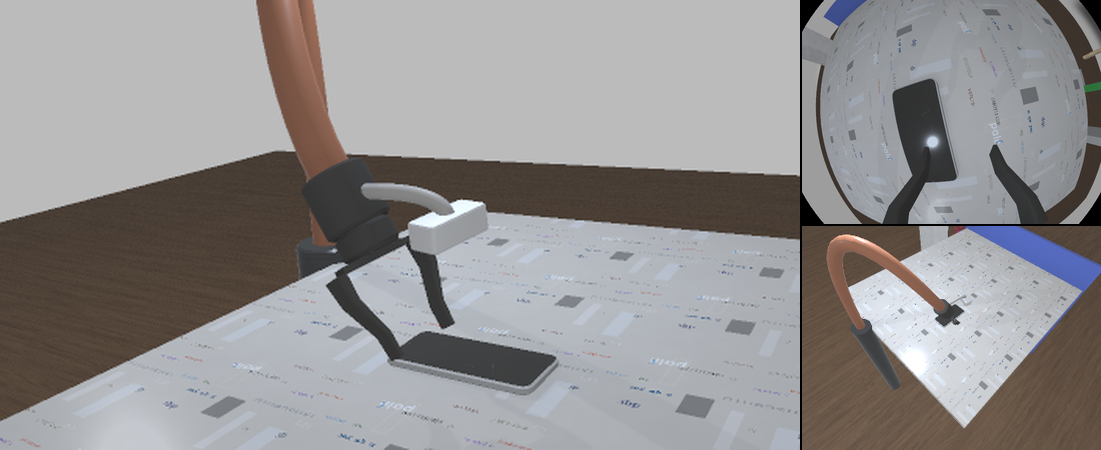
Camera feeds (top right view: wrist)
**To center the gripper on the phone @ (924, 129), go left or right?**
I'd say left.

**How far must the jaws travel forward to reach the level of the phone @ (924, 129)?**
Around 0.041 metres to go.

